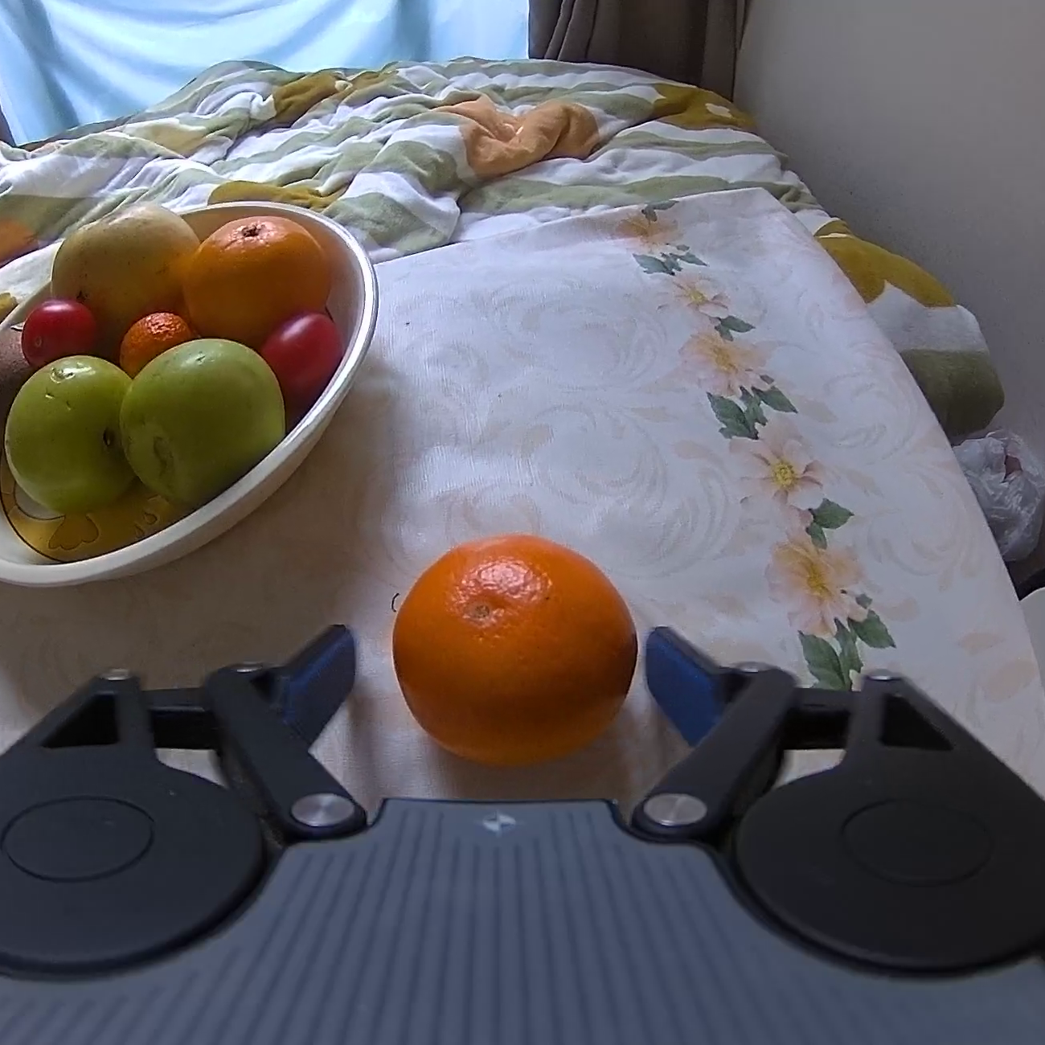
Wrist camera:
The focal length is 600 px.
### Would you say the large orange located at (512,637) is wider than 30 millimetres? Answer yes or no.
yes

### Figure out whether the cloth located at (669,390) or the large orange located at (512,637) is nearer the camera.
the large orange

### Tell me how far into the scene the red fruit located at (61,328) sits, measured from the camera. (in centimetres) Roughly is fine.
17 centimetres

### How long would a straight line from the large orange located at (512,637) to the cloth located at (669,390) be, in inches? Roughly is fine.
5 inches

